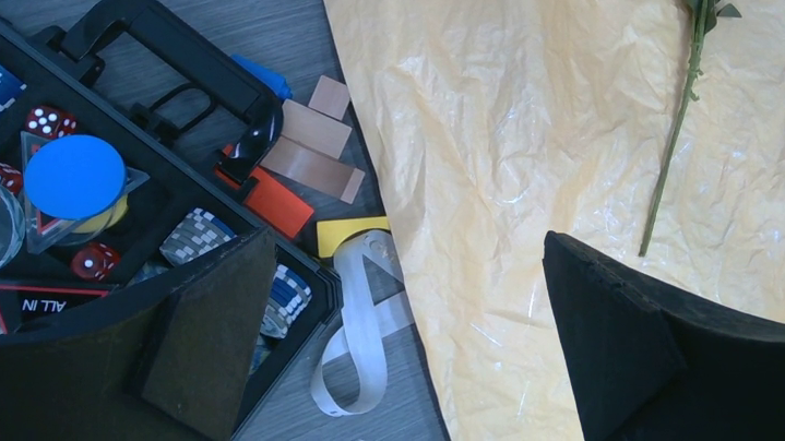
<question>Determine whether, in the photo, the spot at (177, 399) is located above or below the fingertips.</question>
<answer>below</answer>
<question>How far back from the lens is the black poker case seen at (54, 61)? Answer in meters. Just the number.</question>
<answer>0.277</answer>
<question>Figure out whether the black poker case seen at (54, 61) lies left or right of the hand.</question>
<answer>left</answer>
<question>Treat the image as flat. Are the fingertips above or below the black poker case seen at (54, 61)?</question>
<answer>below</answer>
